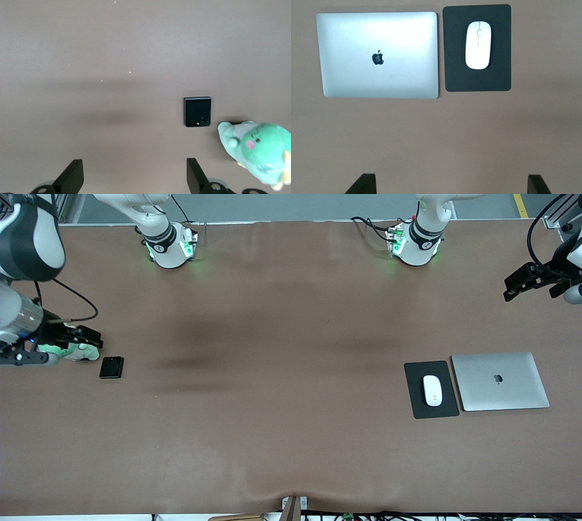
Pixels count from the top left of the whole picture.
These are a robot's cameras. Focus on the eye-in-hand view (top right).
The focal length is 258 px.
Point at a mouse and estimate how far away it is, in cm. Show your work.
Location: (478, 45)
Endpoints: (476, 69), (480, 21)
Size in the image = sqrt((480 - 476)^2 + (69 - 21)^2) = 48 px
Physical size: about 11.4 cm
Distance from the camera = focal length * physical size / size in the image = 258 * 11.4 / 48 = 61.3 cm
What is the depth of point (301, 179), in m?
0.725
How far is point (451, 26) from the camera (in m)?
0.626
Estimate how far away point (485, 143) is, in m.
0.674
